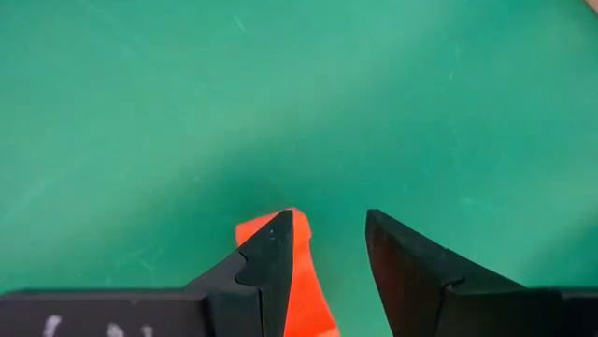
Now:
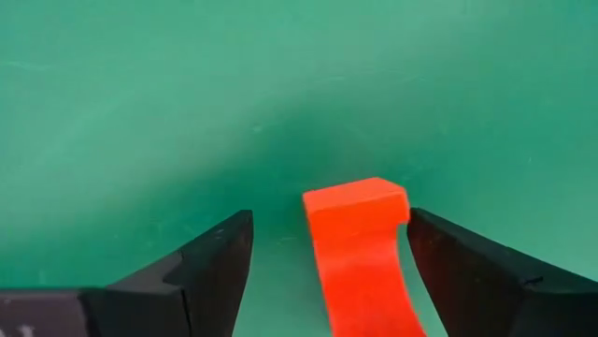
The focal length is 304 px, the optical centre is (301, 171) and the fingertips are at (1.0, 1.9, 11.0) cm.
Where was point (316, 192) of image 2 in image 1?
[245, 224]
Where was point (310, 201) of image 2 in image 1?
[239, 231]
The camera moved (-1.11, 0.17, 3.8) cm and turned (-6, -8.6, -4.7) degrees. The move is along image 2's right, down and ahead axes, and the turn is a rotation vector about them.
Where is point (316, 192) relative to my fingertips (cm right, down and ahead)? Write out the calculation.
Same point in image 1: (245, 224)
Lens distortion: small
Without the rotation = (245, 224) rotated by (6, 8.6, 4.7) degrees = (289, 188)
Disparity in x = 289 − 316 = -27 px
Pixels from centre = 289 − 301 = -12 px
Depth = (focal length × move right − pixels from centre × move ahead) ÷ disparity = (304 × (-1.11) − (-12) × 3.8) ÷ (-27) = (-337.44 − (-45.6)) ÷ (-27) = -291.84 ÷ (-27) = 10.8 cm
Right of the camera = (x − centre x) × depth ÷ focal length = (316 − 301) × 10.8 ÷ 304 = 0.5 cm
Down from the camera = (y − centre y) × depth ÷ focal length = (192 − 171) × 10.8 ÷ 304 = 0.7 cm
Offset = (right, down, depth) − fingertips = (0.5, 0.7, 10.8) − (1.0, 1.9, 11.0) = (-0.5, -1.2, -0.2) cm
Between the fingers? maybe
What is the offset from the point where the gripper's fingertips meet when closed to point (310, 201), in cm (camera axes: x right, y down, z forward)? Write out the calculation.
Same point in image 1: (239, 231)
Lens distortion: small
Without the rotation = (239, 231) rotated by (6, 8.6, 4.7) degrees = (283, 194)
Disparity in x = 283 − 310 = -27 px
Pixels from centre = 283 − 301 = -18 px
Depth = (focal length × move right − pixels from centre × move ahead) ÷ disparity = (304 × (-1.11) − (-18) × 3.8) ÷ (-27) = (-337.44 − (-68.4)) ÷ (-27) = -269.04 ÷ (-27) = 10.0 cm
Right of the camera = (x − centre x) × depth ÷ focal length = (310 − 301) × 10.0 ÷ 304 = 0.3 cm
Down from the camera = (y − centre y) × depth ÷ focal length = (201 − 171) × 10.0 ÷ 304 = 1.0 cm
Offset = (right, down, depth) − fingertips = (0.3, 1.0, 10.0) − (1.0, 1.9, 11.0) = (-0.7, -0.9, -1.0) cm
Between the fingers? maybe
